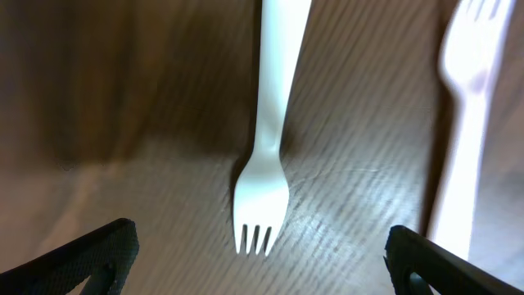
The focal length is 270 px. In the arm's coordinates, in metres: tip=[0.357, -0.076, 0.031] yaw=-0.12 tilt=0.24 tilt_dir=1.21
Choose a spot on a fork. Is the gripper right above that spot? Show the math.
Fork: at (260, 201)
Where the gripper would land: (255, 205)
Gap right in the picture ~ 0.003 m
Gap up in the picture ~ 0.002 m
Picture right, in the arm's axes = (cos(yaw), sin(yaw)) = (cos(-0.12), sin(-0.12)) = (0.993, -0.120)
Picture up, in the arm's axes = (-sin(yaw), cos(yaw)) = (0.120, 0.993)
Move = gap right * picture right + gap up * picture up = 0.003 * (0.993, -0.120) + 0.002 * (0.120, 0.993) = (0.003, 0.002) m
Goal = tip + move = (0.357, -0.076) + (0.003, 0.002) = (0.360, -0.074) m
Length of the move = sqrt(0.003**2 + 0.002**2) = 0.004 m
Lined up (within 0.02 m)? 0.004 < 0.02, so yes
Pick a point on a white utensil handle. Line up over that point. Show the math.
White utensil handle: at (279, 54)
Where the gripper would land: (255, 205)
Gap right in the picture ~ 0.012 m
Gap up in the picture ~ 0.070 m
Picture right, in the arm's axes = (cos(yaw), sin(yaw)) = (cos(-0.12), sin(-0.12)) = (0.993, -0.120)
Picture up, in the arm's axes = (-sin(yaw), cos(yaw)) = (0.120, 0.993)
Move = gap right * picture right + gap up * picture up = 0.012 * (0.993, -0.120) + 0.070 * (0.120, 0.993) = (0.020, 0.068) m
Goal = tip + move = (0.357, -0.076) + (0.020, 0.068) = (0.377, -0.008) m
Length of the move = sqrt(0.020**2 + 0.068**2) = 0.071 m
Lined up to begin with (within 0.02 m)? 0.071 >= 0.02, so no
